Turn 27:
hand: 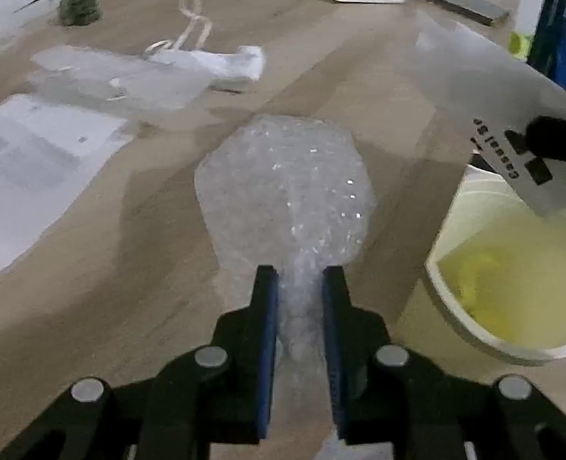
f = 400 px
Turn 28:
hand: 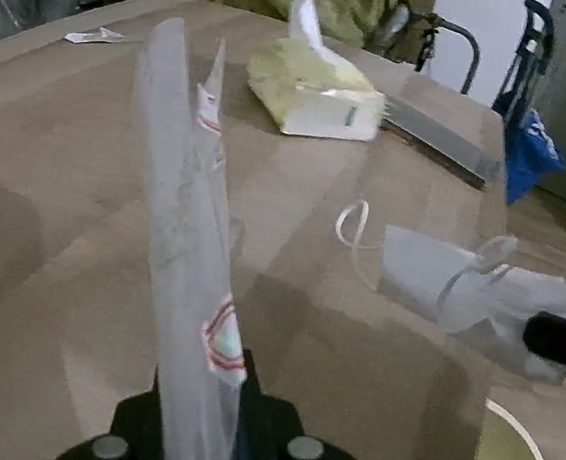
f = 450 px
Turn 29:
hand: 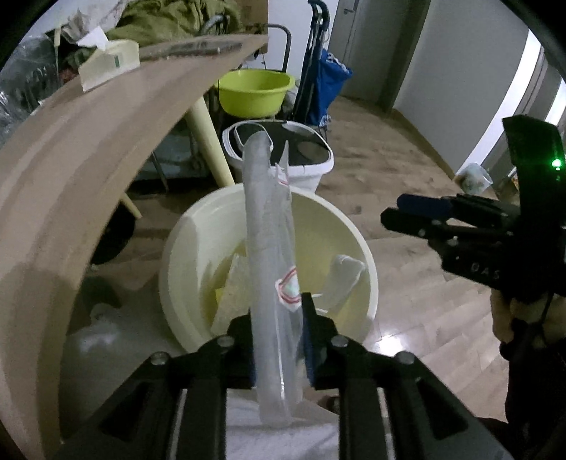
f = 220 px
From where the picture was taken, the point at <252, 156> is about 12 centimetres away.
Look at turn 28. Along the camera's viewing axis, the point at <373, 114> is 38 centimetres out.
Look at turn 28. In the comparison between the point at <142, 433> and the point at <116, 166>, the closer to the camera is the point at <142, 433>.
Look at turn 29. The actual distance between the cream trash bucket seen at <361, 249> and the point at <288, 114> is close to 127 centimetres.
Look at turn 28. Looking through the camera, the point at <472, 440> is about 20 centimetres away.
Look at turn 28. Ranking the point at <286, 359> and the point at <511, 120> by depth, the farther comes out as the point at <511, 120>.
